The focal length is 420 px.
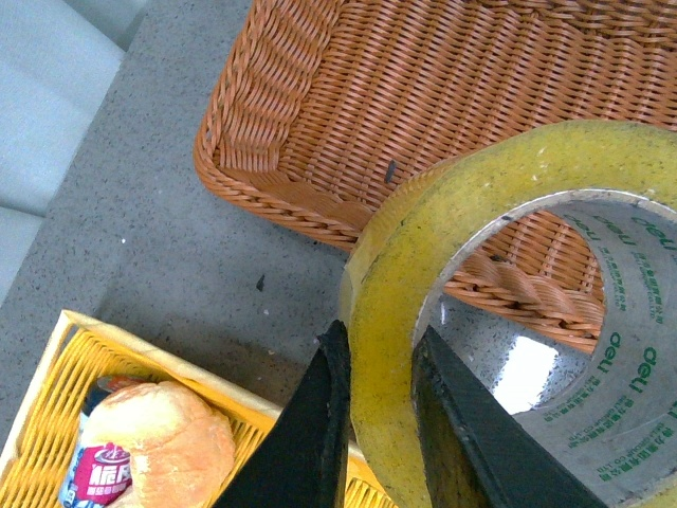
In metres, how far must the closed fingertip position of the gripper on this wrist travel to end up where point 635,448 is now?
0.075

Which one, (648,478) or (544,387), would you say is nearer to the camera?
(648,478)

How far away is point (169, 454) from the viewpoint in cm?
24.2

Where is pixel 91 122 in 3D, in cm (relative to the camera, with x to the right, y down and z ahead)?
(-22.0, -12.3, 37.3)

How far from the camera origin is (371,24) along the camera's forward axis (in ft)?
1.026

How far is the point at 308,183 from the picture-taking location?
1.006 ft

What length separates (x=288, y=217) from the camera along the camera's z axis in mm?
246

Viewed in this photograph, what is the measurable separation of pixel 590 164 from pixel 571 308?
0.530 feet

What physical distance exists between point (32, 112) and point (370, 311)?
0.362 m

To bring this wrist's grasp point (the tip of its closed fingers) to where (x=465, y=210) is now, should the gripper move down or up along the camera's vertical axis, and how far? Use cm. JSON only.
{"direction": "up", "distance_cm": 2.9}

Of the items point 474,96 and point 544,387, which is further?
point 474,96

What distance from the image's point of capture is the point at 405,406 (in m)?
0.093

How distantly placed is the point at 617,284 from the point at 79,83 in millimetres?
406

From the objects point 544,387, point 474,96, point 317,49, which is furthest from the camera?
point 317,49

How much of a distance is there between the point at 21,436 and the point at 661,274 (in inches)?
13.89

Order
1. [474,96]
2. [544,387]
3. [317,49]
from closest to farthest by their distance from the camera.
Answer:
[544,387]
[474,96]
[317,49]

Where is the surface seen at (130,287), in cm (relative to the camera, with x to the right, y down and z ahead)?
(-16.7, 2.2, 33.8)

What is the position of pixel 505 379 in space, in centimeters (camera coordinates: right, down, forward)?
(10.8, 7.7, 27.1)

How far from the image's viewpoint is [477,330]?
278mm

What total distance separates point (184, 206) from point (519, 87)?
0.264 meters

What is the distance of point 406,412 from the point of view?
93mm

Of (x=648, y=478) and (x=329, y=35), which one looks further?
(x=329, y=35)

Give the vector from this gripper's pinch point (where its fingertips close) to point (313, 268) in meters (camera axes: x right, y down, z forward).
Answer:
(-0.028, -0.013, 0.206)

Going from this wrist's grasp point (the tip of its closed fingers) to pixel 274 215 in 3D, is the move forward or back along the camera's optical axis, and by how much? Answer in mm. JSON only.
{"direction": "forward", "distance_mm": 146}

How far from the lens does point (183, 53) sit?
0.363 metres

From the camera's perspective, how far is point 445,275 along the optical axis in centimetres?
9.1

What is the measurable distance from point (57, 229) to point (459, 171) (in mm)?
383
